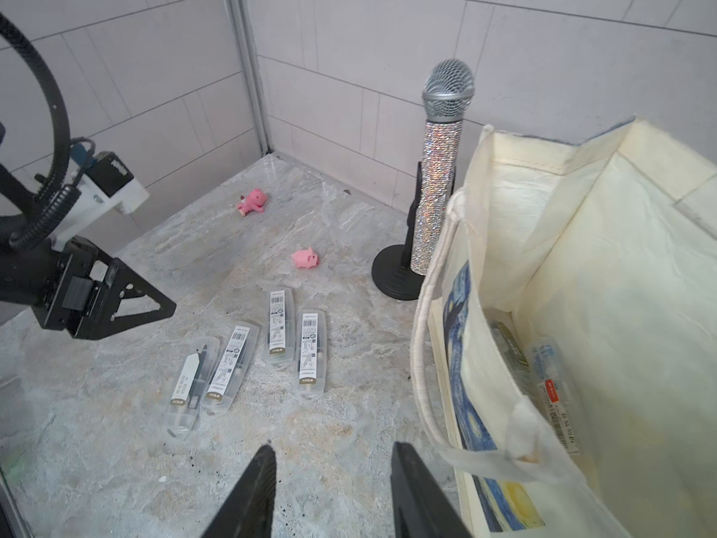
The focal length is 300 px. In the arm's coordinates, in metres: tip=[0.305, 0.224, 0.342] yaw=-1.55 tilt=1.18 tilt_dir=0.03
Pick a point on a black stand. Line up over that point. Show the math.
Black stand: at (397, 281)
Spot straight below the gripper: (347, 535)
Error right in the picture: about 0.096 m
Error up in the picture: about 0.326 m
Picture right, in the arm's axes = (cos(yaw), sin(yaw)) = (cos(-1.55), sin(-1.55)) = (0.021, -1.000)
Picture up, in the arm's axes = (-sin(yaw), cos(yaw)) = (1.000, 0.021)
Move = error right * picture right + error up * picture up = 0.096 * (0.021, -1.000) + 0.326 * (1.000, 0.021) = (0.328, -0.089) m
New position = tip + move = (0.305, 0.224) + (0.328, -0.089) = (0.633, 0.135) m
Length of the move = sqrt(0.328^2 + (-0.089)^2) = 0.340 m
Lined up to begin with (within 0.02 m)? 0.340 >= 0.02, so no
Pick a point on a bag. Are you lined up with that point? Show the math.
Bag: at (609, 245)
Spot straight below the gripper: (347, 535)
Error right in the picture: about 0.266 m
Error up in the picture: about 0.200 m
Picture right, in the arm's axes = (cos(yaw), sin(yaw)) = (cos(-1.55), sin(-1.55)) = (0.021, -1.000)
Picture up, in the arm's axes = (-sin(yaw), cos(yaw)) = (1.000, 0.021)
Move = error right * picture right + error up * picture up = 0.266 * (0.021, -1.000) + 0.200 * (1.000, 0.021) = (0.206, -0.262) m
New position = tip + move = (0.305, 0.224) + (0.206, -0.262) = (0.511, -0.038) m
Length of the move = sqrt(0.206^2 + (-0.262)^2) = 0.333 m
Lined up (within 0.02 m)? 0.333 >= 0.02, so no
